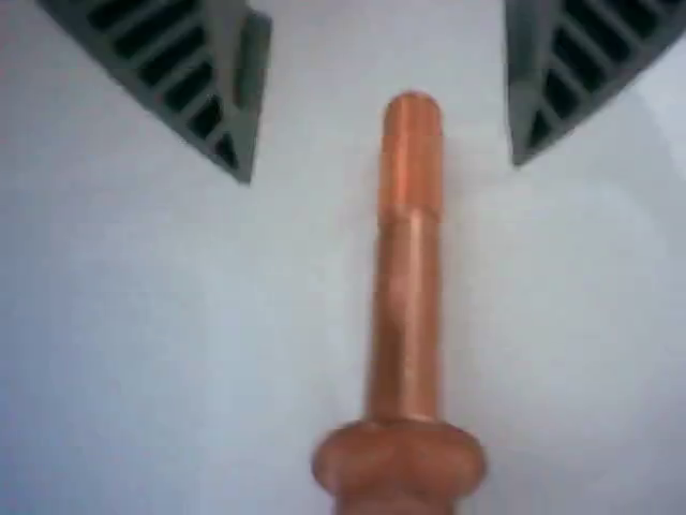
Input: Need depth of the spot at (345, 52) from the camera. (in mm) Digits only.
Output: 144
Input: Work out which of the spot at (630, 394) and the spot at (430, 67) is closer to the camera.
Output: spot at (430, 67)
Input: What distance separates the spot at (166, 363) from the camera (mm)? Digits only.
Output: 215
